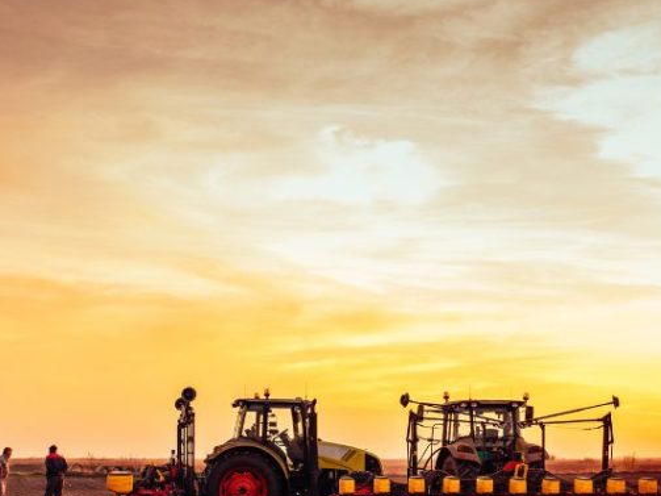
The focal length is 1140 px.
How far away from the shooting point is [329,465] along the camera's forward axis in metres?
23.8

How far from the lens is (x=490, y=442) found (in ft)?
84.1

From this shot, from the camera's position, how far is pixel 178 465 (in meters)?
23.2

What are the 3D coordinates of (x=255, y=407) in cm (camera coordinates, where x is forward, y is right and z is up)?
(2362, -156, -332)

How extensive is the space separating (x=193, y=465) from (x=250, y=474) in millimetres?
1304

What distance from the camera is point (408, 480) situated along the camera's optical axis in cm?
2223

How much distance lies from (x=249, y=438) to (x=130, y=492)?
2620mm

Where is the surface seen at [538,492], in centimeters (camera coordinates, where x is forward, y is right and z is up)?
(2361, 436, -513)

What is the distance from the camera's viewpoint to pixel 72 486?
154ft

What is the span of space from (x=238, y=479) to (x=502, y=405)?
21.4ft

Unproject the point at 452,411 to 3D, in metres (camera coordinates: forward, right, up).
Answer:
(25.82, 2.80, -3.73)

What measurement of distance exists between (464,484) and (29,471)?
2220 inches

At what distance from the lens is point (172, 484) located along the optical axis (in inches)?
906

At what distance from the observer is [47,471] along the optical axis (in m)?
26.4

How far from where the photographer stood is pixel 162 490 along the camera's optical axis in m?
22.8

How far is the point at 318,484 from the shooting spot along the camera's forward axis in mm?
23227
